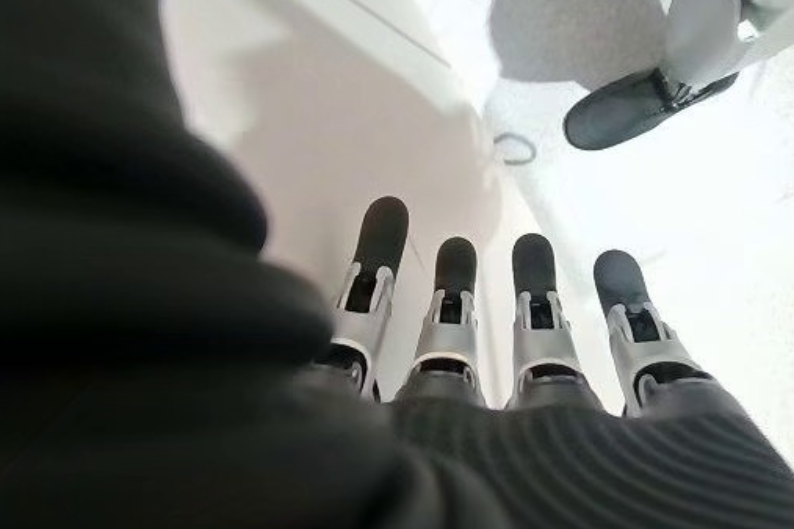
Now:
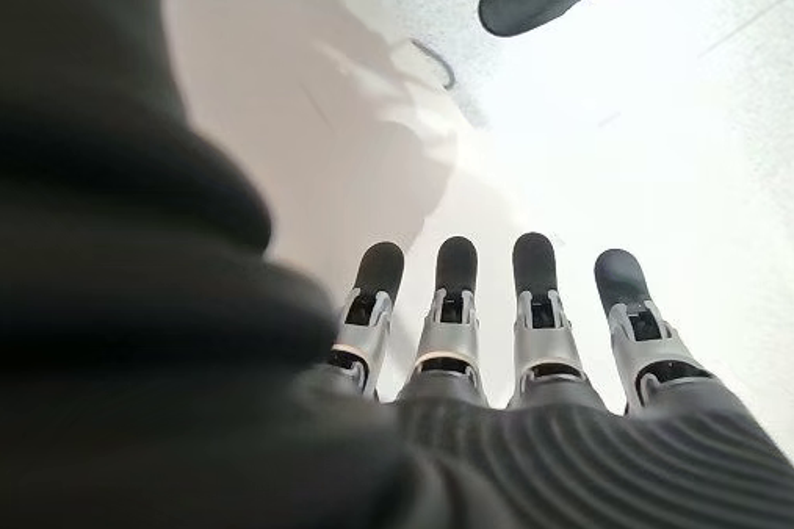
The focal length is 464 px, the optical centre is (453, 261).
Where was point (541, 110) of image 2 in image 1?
[615, 223]
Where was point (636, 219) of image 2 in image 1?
[710, 354]
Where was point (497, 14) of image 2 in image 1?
[581, 129]
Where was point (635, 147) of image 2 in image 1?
[715, 276]
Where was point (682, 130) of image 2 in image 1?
[770, 266]
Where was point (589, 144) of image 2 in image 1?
[664, 266]
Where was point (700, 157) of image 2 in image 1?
[790, 297]
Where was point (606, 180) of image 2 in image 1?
[680, 306]
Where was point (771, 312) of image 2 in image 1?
out of view
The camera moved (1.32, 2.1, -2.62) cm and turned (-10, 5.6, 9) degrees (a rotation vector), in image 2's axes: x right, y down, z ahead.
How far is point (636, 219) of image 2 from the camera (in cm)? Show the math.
Match in image 1: (710, 354)
Lens distortion: small
With the camera's turn undone = (710, 354) rotated by (10, -5.6, -9) degrees = (655, 234)
Disparity in x = 655 - 636 = 19 px
Pixels from centre = 655 - 453 = 202 px
Depth = (focal length · move right - pixels from centre · move ahead) / disparity = (464 · 1.32 - 202 · (-2.62)) / 19 = (612.48 - (-529.24)) / 19 = 1141.72 / 19 = 60.1 cm
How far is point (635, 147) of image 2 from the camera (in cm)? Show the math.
Match in image 1: (715, 276)
Lens distortion: small
With the camera's turn undone = (715, 276) rotated by (10, -5.6, -9) degrees = (655, 159)
Disparity in x = 655 - 635 = 20 px
Pixels from centre = 655 - 453 = 202 px
Depth = (focal length · move right - pixels from centre · move ahead) / disparity = (464 · 1.32 - 202 · (-2.62)) / 20 = (612.48 - (-529.24)) / 20 = 1141.72 / 20 = 57.1 cm
